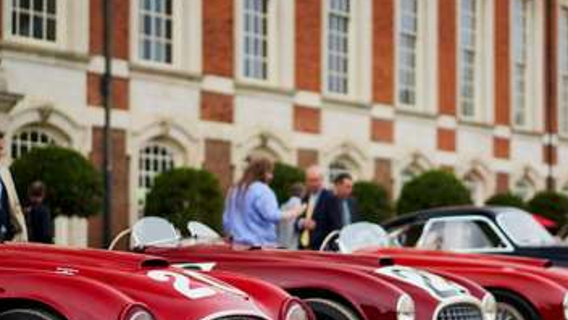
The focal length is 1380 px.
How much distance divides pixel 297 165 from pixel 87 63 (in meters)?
5.76

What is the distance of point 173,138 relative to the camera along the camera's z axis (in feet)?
76.7

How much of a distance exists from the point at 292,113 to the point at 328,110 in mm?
1266

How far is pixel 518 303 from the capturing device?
10.8 metres

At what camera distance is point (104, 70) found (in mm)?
21956

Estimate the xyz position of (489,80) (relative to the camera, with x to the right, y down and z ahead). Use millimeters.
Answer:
(4850, -1886, 32505)

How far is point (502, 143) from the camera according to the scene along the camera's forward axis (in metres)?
33.1

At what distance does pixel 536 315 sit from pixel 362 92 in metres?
17.6

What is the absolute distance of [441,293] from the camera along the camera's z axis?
872 centimetres

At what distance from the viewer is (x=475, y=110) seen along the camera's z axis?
106 ft

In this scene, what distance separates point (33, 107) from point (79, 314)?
14.7 m

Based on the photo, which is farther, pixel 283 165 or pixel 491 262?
pixel 283 165

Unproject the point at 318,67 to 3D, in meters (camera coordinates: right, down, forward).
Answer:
(0.67, -1.80, 26.85)

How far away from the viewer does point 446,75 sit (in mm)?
30860

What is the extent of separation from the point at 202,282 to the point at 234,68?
18.0 metres

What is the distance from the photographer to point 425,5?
3037cm

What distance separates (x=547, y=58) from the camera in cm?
3513

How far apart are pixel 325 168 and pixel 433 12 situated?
213 inches

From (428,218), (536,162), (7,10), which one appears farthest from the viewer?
(536,162)

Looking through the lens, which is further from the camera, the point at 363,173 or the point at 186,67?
the point at 363,173

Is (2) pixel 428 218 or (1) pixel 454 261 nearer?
(1) pixel 454 261

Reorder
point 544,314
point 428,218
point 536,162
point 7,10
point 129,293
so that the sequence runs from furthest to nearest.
point 536,162
point 7,10
point 428,218
point 544,314
point 129,293

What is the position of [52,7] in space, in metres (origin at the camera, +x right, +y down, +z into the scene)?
(-3.50, -2.31, 21.24)
